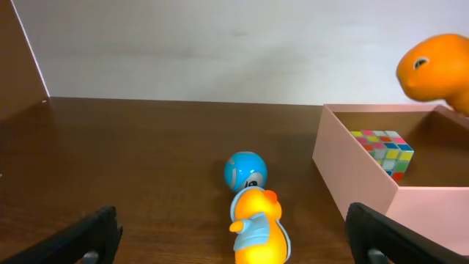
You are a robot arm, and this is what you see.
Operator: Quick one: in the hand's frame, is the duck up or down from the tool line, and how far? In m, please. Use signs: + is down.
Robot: 0.115
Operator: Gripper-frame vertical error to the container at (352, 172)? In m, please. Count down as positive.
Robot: 0.097
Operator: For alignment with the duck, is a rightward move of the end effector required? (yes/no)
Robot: yes
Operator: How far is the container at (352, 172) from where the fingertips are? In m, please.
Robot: 0.238
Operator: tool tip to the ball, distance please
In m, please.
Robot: 0.219
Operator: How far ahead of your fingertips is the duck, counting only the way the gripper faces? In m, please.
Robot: 0.098
